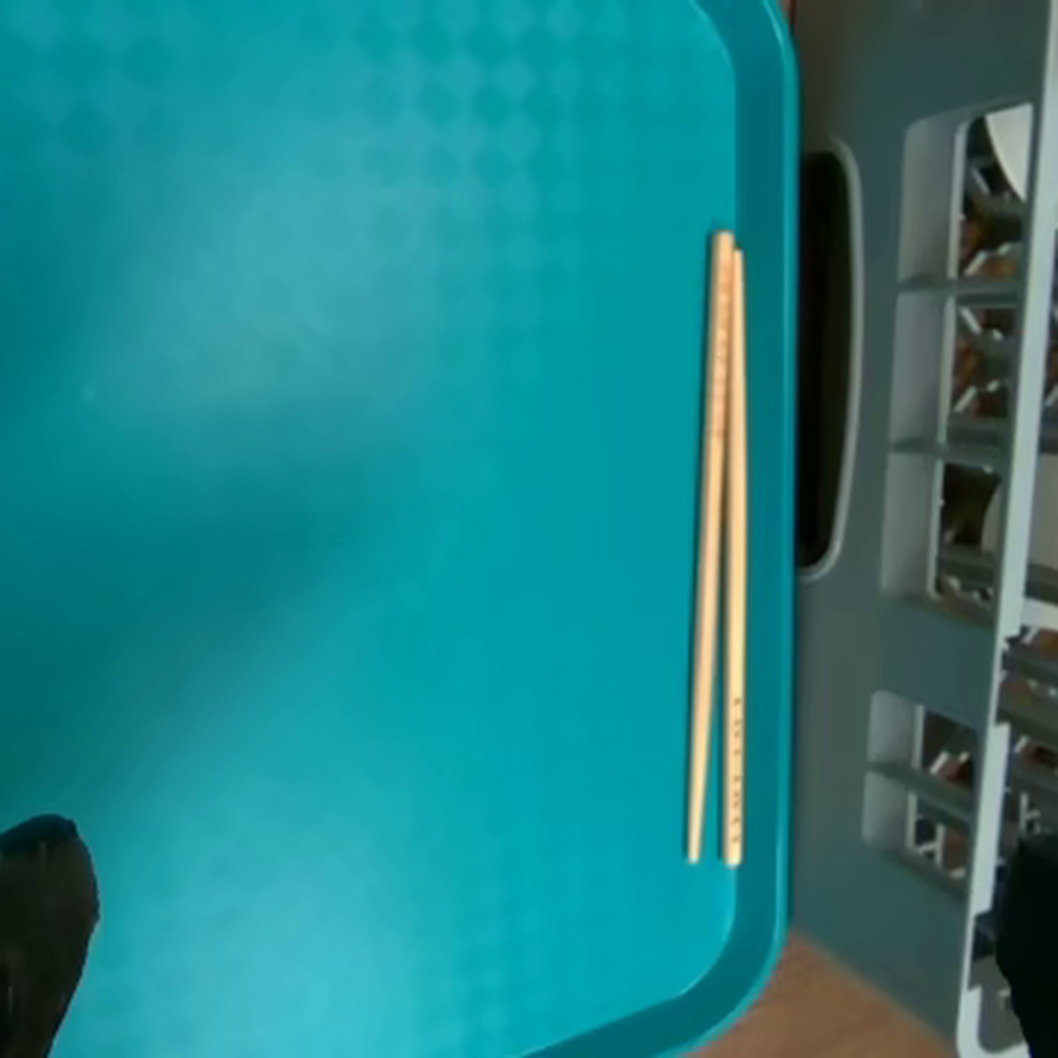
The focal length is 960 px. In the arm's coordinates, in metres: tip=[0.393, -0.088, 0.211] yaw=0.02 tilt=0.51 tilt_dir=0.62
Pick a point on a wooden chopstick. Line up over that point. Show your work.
Wooden chopstick: at (727, 239)
Spot straight below the gripper: (249, 527)
Offset right in the image ~ 0.166 m
Offset up in the image ~ 0.094 m
Image right, in the arm's axes = (cos(yaw), sin(yaw)) = (cos(0.02), sin(0.02)) = (1.000, 0.020)
Image up, in the arm's axes = (-sin(yaw), cos(yaw)) = (-0.020, 1.000)
Move = offset right * image right + offset up * image up = 0.166 * (1.000, 0.020) + 0.094 * (-0.020, 1.000) = (0.164, 0.097) m
New position = tip + move = (0.393, -0.088) + (0.164, 0.097) = (0.557, 0.009) m
Length of the move = sqrt(0.164**2 + 0.097**2) = 0.191 m
Lined up before the move (within 0.02 m)? 0.191 >= 0.02, so no
